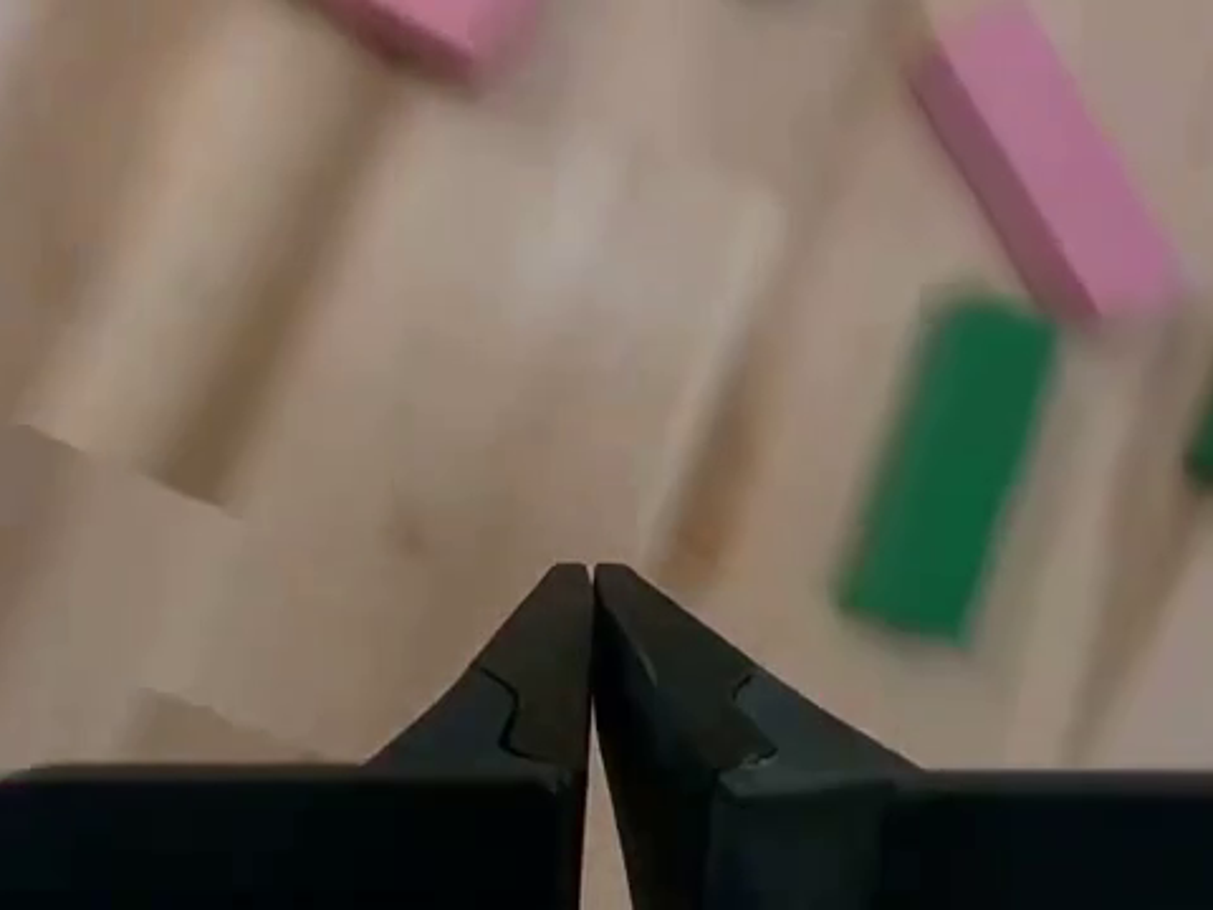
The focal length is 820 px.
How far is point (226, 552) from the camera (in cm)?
17.6
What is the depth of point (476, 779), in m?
0.035
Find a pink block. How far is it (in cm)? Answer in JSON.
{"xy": [996, 87], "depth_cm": 17.6}
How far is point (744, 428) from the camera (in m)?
0.185
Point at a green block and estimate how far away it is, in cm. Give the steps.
Position in the image: (966, 420)
Opposite edges: (897, 628), (1008, 303)
Size in the image = √((1008 - 897)² + (628 - 303)²) = 343 px
Physical size ≈ 7.7 cm
Distance from the camera = focal length × physical size / size in the image = 820 × 7.7 / 343 = 18.4 cm
